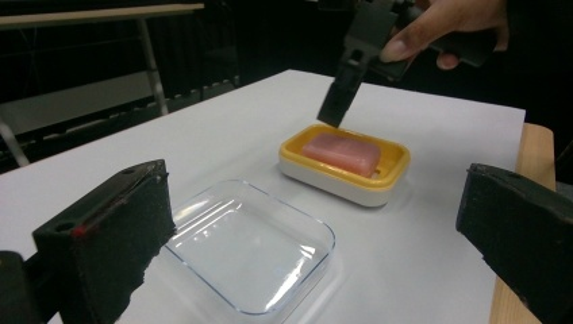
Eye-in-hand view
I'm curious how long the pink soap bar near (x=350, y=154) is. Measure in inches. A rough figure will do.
3 inches

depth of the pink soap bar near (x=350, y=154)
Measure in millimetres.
304 millimetres

